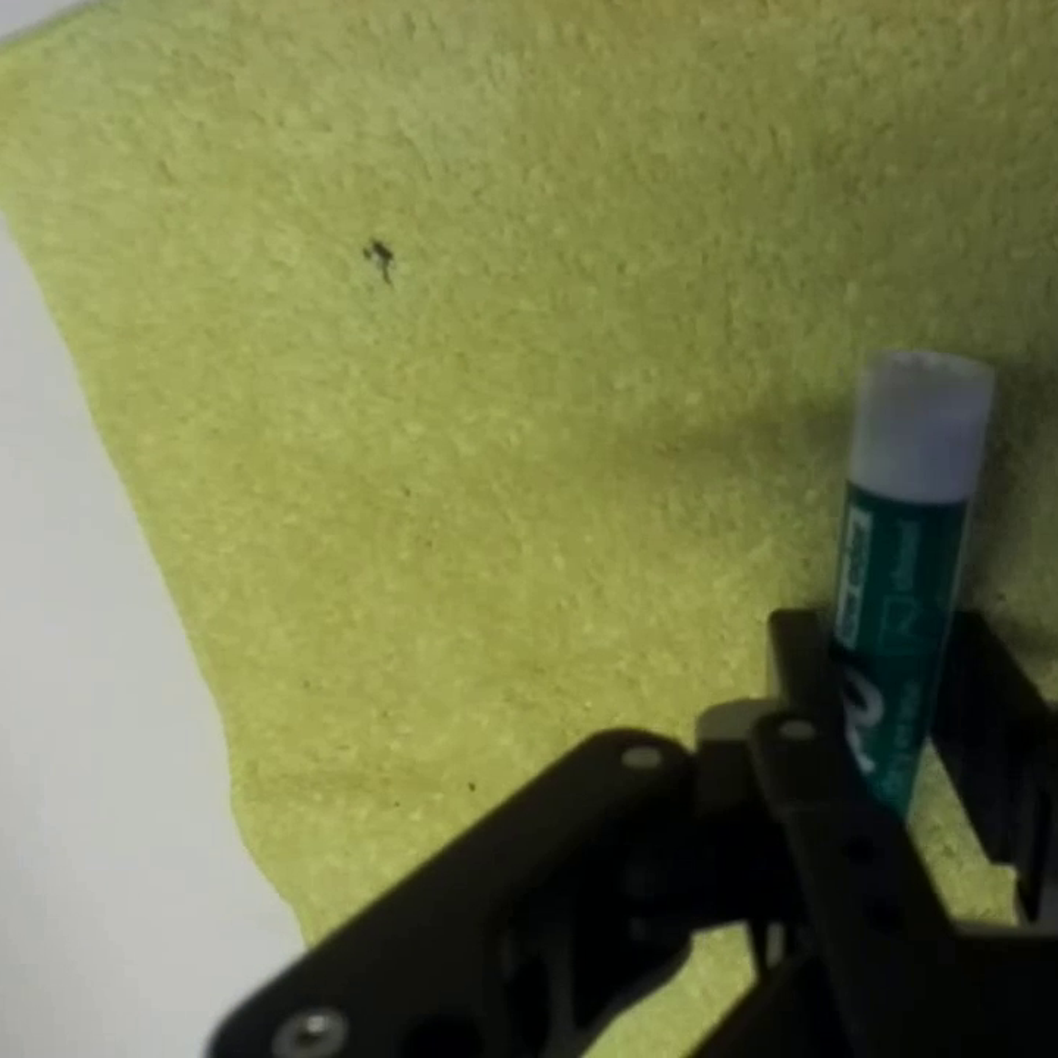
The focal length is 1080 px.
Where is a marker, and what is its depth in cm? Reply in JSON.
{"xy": [914, 559], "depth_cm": 15.4}
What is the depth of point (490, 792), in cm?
21.8
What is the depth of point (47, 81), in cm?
19.9
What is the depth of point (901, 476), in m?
0.150
